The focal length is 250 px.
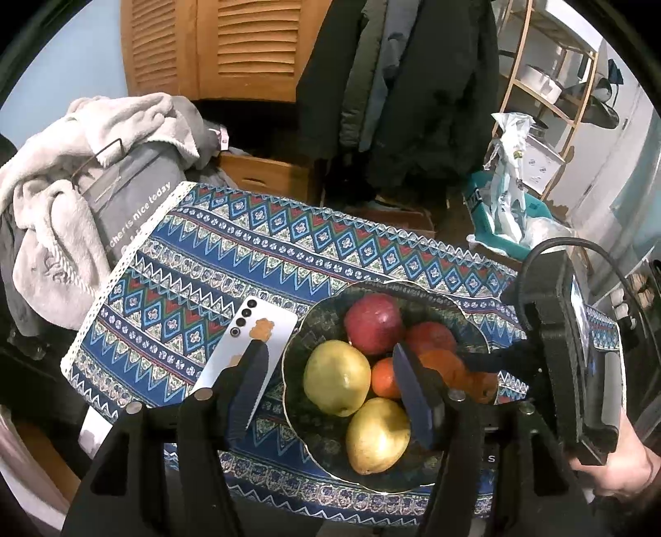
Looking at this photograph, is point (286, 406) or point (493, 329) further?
point (493, 329)

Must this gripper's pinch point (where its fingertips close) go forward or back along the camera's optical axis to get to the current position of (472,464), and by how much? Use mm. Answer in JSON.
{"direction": "back", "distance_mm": 87}

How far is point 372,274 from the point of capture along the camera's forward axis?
359mm

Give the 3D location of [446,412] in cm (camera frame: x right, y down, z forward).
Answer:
(3.8, 4.4, 6.8)

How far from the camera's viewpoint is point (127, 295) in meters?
0.269

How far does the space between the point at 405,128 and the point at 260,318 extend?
439mm

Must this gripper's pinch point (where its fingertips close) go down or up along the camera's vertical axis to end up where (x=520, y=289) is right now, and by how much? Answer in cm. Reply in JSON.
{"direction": "up", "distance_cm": 3.0}

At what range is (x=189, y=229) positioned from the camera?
0.334 m

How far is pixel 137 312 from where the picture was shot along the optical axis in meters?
0.265

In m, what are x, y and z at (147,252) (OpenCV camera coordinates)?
(-0.267, -0.039, 0.302)

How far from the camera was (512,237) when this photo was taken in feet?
1.707

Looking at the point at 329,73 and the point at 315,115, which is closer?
the point at 329,73

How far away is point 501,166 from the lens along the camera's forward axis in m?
0.466

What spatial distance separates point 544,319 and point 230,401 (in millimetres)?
139

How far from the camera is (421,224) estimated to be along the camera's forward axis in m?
0.742

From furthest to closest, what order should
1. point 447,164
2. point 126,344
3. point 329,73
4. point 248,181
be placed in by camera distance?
point 248,181 > point 447,164 > point 329,73 > point 126,344

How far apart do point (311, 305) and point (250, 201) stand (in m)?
0.193

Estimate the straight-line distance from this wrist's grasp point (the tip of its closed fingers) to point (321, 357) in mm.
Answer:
117

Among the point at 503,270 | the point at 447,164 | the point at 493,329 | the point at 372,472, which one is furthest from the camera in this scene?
the point at 447,164

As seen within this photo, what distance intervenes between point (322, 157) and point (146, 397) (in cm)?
58.4

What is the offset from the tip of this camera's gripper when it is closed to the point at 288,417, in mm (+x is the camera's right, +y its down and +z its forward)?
(-36, 89, 71)

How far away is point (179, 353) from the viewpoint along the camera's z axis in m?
0.260

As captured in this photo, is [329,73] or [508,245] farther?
[508,245]

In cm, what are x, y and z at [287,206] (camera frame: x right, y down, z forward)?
(-6.5, -11.4, 38.5)

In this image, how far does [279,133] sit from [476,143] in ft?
2.049

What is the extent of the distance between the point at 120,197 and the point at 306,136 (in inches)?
16.64

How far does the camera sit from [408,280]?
35.9 centimetres
